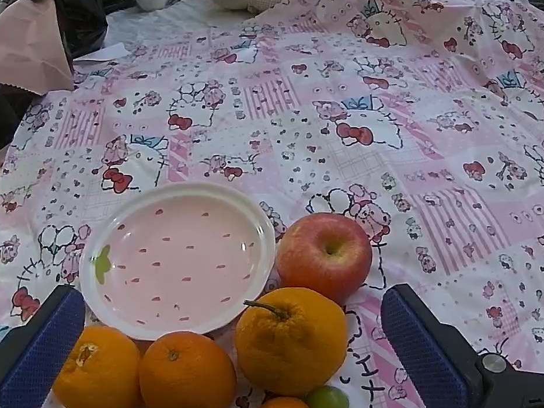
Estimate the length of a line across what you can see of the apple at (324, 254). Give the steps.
Actual size ≈ 8.0 cm
Edges: (280, 241), (370, 268)
Apparent size = √((370 − 280)² + (268 − 241)²) = 94 px
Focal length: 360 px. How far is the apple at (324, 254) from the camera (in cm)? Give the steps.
Depth = focal length × actual size ÷ apparent size = 360 × 8.0 ÷ 94 = 30.6 cm
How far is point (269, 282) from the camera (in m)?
0.332
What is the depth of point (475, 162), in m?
0.379
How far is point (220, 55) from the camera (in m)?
0.749
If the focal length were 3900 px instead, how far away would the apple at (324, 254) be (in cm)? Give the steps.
Depth = focal length × actual size ÷ apparent size = 3900 × 8.0 ÷ 94 = 331.9 cm
